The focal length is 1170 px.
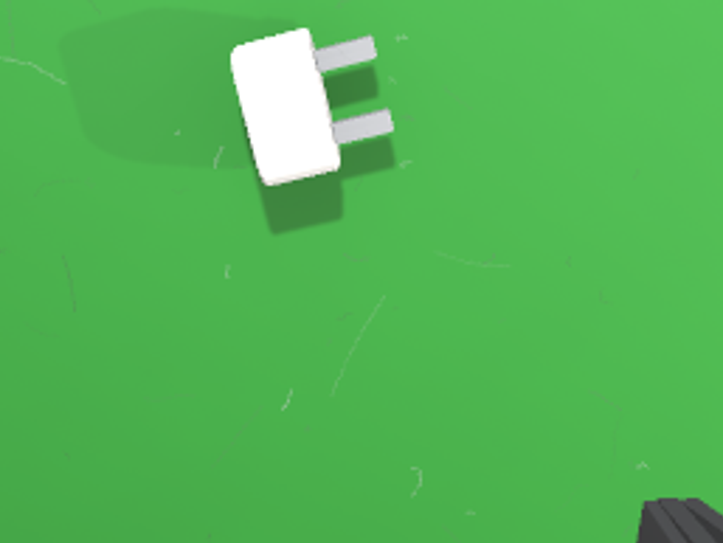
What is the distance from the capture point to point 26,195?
367 mm

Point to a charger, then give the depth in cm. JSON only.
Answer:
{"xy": [299, 105], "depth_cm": 33.4}

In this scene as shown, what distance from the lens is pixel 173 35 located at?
1.157 feet

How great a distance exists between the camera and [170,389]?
38.9 centimetres

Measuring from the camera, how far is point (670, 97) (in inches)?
14.22

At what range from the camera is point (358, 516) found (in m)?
0.404

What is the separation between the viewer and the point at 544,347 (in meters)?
0.385

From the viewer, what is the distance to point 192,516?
40.4cm

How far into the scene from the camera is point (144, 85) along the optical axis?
357 mm
